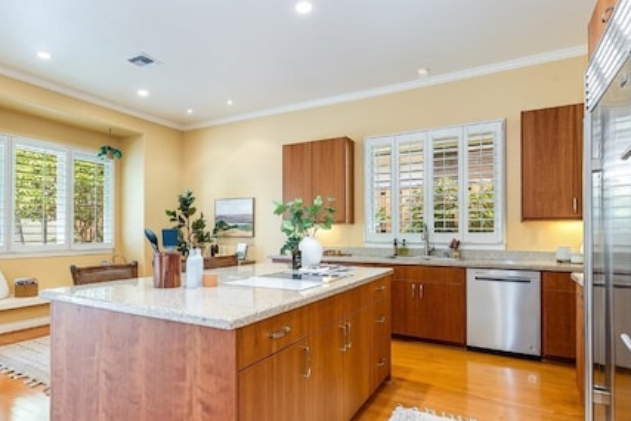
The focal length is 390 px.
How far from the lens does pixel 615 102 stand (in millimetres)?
1713

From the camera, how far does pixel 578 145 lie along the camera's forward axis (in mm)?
4119

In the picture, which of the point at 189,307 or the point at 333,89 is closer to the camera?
the point at 189,307

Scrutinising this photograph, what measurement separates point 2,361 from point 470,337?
454 centimetres

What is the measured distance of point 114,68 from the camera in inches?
167

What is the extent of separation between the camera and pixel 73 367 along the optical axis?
1670 millimetres

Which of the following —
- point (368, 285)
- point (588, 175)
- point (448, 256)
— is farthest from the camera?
point (448, 256)

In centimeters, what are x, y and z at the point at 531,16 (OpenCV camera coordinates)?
(179, -163, 368)

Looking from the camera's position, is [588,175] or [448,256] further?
[448,256]

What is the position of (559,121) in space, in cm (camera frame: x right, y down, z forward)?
(232, -84, 419)

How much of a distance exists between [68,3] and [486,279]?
4.43 metres

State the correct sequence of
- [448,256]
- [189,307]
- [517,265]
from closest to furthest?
[189,307]
[517,265]
[448,256]

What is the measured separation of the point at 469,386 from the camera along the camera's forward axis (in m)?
3.16

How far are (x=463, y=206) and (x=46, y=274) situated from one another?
5.41m

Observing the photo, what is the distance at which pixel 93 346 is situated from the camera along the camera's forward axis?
1.62 metres

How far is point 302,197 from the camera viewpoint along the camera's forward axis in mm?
5280

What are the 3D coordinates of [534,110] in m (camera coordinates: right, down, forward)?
(2.19, -1.01, 4.38)

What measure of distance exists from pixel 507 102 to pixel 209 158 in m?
4.24

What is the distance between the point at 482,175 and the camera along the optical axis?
15.3ft

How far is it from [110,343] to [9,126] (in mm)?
4606

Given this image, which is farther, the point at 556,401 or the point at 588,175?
the point at 556,401

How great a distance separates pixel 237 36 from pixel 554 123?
3.18 meters

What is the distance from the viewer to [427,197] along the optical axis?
191 inches
